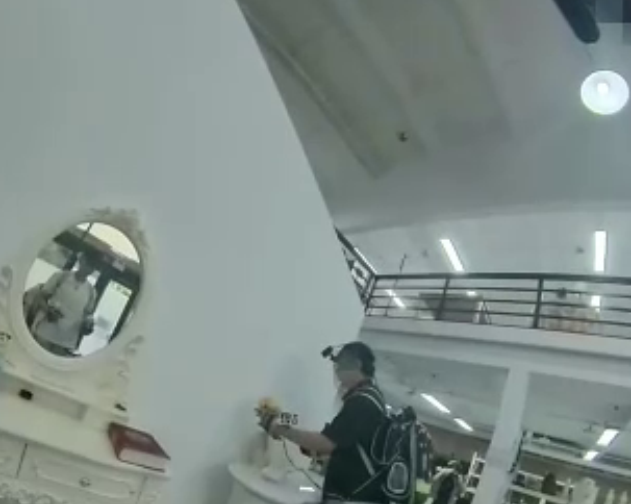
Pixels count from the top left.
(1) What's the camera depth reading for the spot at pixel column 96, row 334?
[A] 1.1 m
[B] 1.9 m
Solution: A
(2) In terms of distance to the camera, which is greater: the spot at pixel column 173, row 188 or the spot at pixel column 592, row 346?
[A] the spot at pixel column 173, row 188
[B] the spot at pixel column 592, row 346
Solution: B
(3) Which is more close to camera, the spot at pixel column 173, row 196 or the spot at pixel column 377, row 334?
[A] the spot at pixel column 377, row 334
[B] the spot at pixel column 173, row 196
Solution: B
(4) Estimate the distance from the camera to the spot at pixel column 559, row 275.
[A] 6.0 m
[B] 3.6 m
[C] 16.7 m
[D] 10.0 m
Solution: B
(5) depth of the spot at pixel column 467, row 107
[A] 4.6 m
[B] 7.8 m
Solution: A
